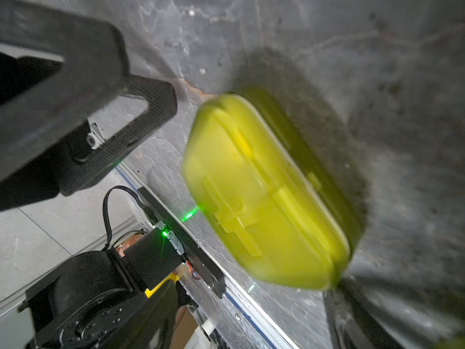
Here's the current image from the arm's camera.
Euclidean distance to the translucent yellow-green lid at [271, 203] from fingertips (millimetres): 53
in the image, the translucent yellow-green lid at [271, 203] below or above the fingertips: above
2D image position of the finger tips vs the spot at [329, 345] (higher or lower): higher
